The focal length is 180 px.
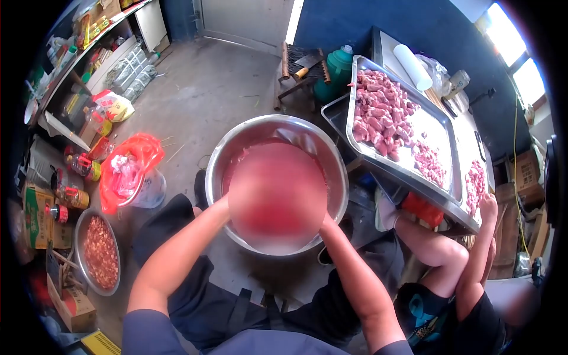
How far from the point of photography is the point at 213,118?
850 millimetres

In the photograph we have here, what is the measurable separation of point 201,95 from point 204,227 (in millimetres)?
871

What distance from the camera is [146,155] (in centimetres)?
54.9

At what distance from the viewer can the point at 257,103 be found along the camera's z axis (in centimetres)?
90.1

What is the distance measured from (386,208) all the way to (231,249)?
69.0 centimetres

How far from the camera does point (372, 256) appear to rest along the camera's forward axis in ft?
1.070

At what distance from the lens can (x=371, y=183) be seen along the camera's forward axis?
0.870m

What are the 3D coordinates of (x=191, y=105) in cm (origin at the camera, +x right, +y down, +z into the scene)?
(-50.3, -42.1, 85.0)

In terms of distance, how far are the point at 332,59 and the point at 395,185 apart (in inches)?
25.79

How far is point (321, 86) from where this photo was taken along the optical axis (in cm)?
92.1

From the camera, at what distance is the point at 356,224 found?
2.703 ft

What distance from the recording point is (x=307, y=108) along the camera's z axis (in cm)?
93.6

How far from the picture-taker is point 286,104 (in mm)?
939

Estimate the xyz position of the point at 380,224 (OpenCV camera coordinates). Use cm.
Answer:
(43.0, 18.7, 70.1)

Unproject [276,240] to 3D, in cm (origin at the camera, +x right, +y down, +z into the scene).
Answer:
(-1.7, 14.9, 44.9)

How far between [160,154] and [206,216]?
1.485 ft
